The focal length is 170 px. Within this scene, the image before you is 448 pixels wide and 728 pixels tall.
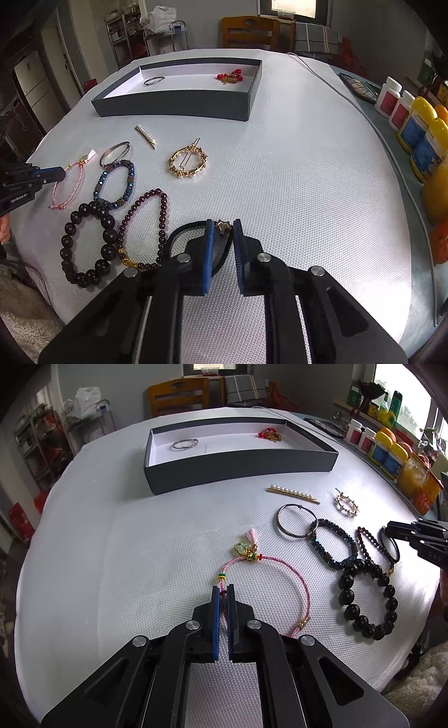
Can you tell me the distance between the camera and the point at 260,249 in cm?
8.5

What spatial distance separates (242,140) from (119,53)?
9.286 ft

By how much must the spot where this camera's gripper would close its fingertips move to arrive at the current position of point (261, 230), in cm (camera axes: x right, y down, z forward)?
(3.0, 0.1, 0.1)

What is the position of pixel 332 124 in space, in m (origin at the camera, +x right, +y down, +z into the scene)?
(0.164, -0.087, 0.206)

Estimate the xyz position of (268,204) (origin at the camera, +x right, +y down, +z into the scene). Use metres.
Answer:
(0.040, 0.018, 0.143)

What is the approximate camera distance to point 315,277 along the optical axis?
0.200ft

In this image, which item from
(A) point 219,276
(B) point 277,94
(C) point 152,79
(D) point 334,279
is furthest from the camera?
(C) point 152,79

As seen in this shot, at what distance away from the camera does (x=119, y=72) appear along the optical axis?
1.544 ft

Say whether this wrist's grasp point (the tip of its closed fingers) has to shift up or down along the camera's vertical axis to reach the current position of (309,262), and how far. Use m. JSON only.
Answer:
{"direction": "down", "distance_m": 0.025}

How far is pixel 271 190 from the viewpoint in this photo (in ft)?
0.492

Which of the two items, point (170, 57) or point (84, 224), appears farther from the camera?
point (170, 57)

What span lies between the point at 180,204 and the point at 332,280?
0.128 m

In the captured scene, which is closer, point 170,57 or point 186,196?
point 186,196

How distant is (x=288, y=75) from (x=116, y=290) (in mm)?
436

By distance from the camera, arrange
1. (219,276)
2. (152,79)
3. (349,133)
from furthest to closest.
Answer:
(152,79) → (349,133) → (219,276)

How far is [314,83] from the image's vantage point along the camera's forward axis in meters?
0.296

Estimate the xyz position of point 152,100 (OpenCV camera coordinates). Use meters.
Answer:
(-0.100, -0.119, 0.212)

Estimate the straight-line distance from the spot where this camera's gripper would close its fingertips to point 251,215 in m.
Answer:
0.027

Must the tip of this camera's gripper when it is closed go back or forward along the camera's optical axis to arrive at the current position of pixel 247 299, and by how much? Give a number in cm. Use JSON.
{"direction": "back", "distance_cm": 2.9}

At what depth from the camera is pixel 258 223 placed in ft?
0.438

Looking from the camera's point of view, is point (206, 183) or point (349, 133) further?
point (349, 133)

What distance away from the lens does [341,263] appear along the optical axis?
0.105 metres

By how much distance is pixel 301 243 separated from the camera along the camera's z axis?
0.120 m

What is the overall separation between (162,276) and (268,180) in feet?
0.407

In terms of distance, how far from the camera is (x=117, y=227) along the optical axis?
5.36 inches

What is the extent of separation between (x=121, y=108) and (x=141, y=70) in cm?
18.5

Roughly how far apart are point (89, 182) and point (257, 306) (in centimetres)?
22.3
